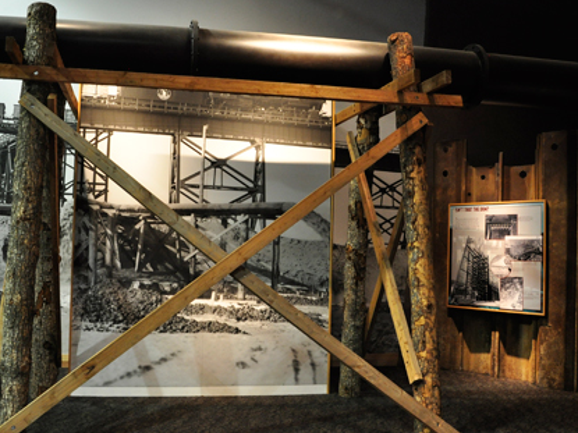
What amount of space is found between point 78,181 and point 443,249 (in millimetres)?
4167

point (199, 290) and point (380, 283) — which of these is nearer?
point (199, 290)

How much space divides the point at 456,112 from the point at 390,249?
2.50m

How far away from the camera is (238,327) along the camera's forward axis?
4.78 metres

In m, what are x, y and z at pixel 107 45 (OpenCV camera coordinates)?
(-1.49, -1.41, 3.85)

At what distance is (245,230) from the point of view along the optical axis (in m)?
4.79

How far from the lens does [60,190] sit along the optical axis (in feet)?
16.7

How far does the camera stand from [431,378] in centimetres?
367

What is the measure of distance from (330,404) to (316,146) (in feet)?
7.87

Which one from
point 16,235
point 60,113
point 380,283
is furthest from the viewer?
point 380,283

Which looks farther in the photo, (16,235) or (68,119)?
(68,119)

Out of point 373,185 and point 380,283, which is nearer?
point 380,283

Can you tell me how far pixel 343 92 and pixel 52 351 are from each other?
3.08m

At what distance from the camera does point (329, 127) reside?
4.92 m

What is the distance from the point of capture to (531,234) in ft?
18.0

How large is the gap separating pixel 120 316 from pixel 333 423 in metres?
2.08

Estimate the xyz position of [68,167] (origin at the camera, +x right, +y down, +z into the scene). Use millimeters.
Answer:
(-2414, -533, 5146)

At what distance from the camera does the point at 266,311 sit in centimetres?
487

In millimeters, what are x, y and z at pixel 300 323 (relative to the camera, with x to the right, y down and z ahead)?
(66, 705, 3306)

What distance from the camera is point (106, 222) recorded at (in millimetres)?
4443

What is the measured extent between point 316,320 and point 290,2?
3659 millimetres

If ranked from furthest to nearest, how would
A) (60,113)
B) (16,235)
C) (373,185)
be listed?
(373,185), (60,113), (16,235)

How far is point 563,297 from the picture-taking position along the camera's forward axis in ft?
17.6
